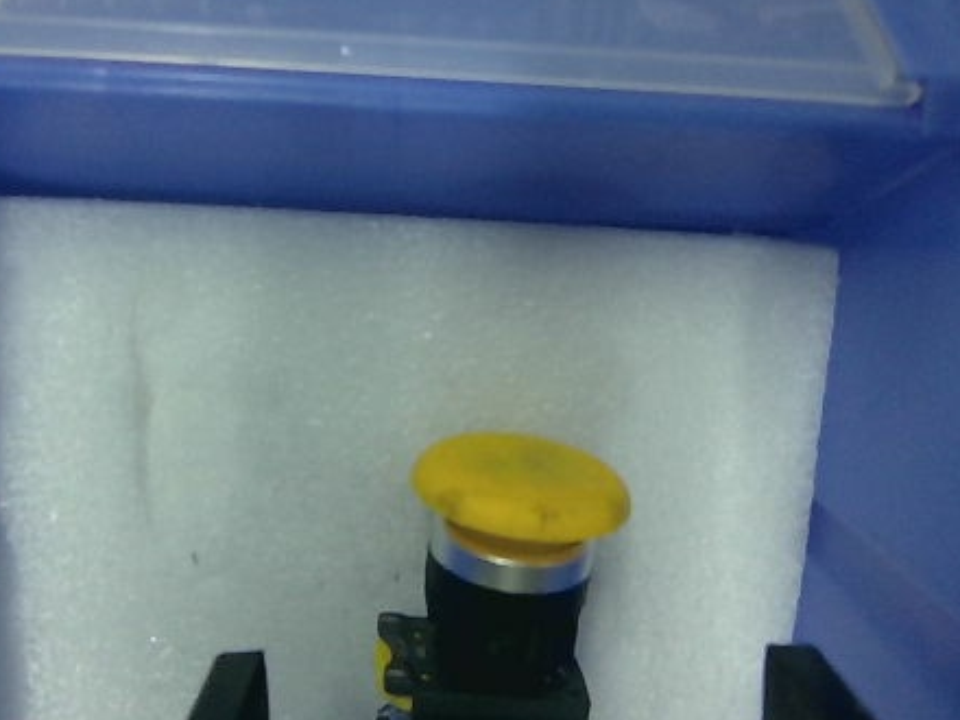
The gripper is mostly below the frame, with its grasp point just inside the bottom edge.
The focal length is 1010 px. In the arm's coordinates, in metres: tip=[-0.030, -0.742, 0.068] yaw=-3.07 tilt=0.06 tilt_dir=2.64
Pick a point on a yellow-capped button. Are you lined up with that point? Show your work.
Yellow-capped button: pixel (500, 485)
Where the gripper would land: (500, 649)
Gap right in the picture ≈ 0.000 m
Gap up in the picture ≈ 0.029 m
Picture right, in the arm's axes = (cos(yaw), sin(yaw)) = (cos(-3.07), sin(-3.07)) = (-0.997, -0.072)
Picture up, in the arm's axes = (-sin(yaw), cos(yaw)) = (0.072, -0.997)
Move = gap right × picture right + gap up × picture up = 0.000 × (-0.997, -0.072) + 0.029 × (0.072, -0.997) = (0.002, -0.029) m
Goal = tip + move = (-0.030, -0.742) + (0.002, -0.029) = (-0.028, -0.771) m
Distance to move = √(0.002² + (-0.029)²) = 0.029 m
Lined up (within 0.02 m)? 0.029 ≥ 0.02, so no
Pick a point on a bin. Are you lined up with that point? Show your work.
Bin: pixel (849, 99)
Where the gripper would land: (500, 649)
Gap right in the picture ≈ 0.055 m
Gap up in the picture ≈ 0.090 m
Picture right, in the arm's axes = (cos(yaw), sin(yaw)) = (cos(-3.07), sin(-3.07)) = (-0.997, -0.072)
Picture up, in the arm's axes = (-sin(yaw), cos(yaw)) = (0.072, -0.997)
Move = gap right × picture right + gap up × picture up = 0.055 × (-0.997, -0.072) + 0.090 × (0.072, -0.997) = (-0.048, -0.094) m
Goal = tip + move = (-0.030, -0.742) + (-0.048, -0.094) = (-0.078, -0.836) m
Distance to move = √((-0.048)² + (-0.094)²) = 0.106 m
Lined up (within 0.02 m)? 0.106 ≥ 0.02, so no
